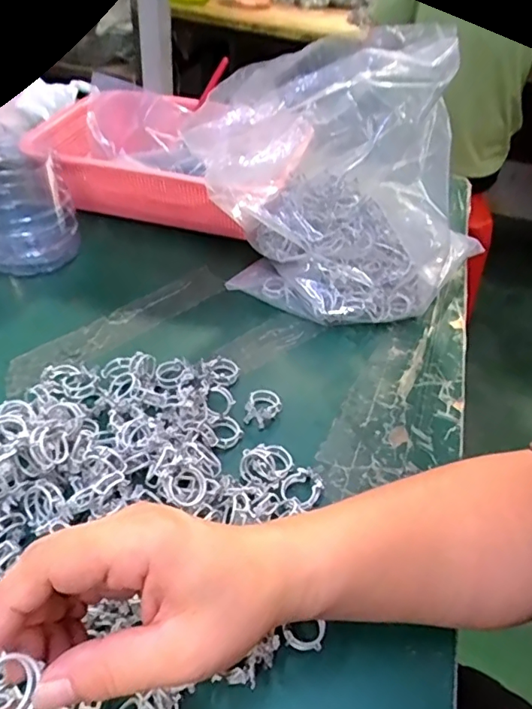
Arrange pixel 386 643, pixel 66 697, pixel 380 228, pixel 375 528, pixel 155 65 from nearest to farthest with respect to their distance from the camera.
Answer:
pixel 66 697 → pixel 375 528 → pixel 386 643 → pixel 380 228 → pixel 155 65

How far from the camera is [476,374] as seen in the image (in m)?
1.408

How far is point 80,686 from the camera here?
189mm

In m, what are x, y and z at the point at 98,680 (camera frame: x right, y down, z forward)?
(-0.061, 0.119, 0.190)

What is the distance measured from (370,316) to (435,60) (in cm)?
21.6

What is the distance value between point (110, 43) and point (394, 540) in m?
1.795

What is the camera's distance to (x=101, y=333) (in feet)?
1.538

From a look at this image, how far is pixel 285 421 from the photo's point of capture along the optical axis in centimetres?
40.5

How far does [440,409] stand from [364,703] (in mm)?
225

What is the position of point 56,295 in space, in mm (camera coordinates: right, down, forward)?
(-206, -58, 516)

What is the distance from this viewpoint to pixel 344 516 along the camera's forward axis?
0.263 meters

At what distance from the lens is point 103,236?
57.9 cm

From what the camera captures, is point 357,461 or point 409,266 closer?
point 357,461

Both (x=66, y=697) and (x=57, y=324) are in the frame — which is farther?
(x=57, y=324)

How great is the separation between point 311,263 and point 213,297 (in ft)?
0.338

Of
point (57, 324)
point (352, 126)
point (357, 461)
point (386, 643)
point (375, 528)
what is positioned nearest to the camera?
point (375, 528)

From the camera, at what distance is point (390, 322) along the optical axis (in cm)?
49.6

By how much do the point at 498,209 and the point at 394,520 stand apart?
2021 mm

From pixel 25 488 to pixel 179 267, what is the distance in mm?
294

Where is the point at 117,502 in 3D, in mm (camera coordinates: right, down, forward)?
(-93, 93, 328)

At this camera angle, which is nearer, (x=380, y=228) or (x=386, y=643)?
(x=386, y=643)

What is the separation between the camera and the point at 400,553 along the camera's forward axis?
0.257m

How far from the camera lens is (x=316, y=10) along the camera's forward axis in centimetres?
137.1
